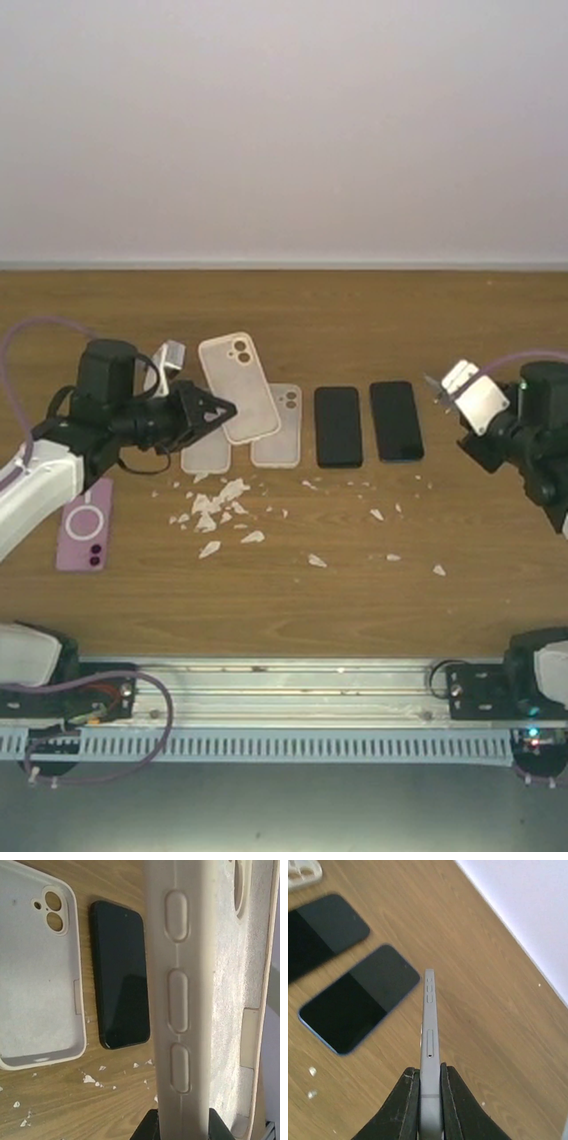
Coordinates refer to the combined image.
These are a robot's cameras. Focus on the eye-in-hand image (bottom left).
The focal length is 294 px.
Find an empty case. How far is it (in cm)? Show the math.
Position in the image: (34, 967)
Edge pixels: (24, 864), (38, 1066)
Size in the image = sqrt((38 - 24)^2 + (1066 - 864)^2) = 202 px
Physical size: about 15.3 cm
Distance from the camera = focal length * physical size / size in the image = 294 * 15.3 / 202 = 22.3 cm
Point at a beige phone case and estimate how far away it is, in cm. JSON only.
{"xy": [204, 989], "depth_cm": 5.8}
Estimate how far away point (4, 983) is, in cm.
20.7
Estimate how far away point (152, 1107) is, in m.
0.352
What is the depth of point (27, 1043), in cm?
21.9
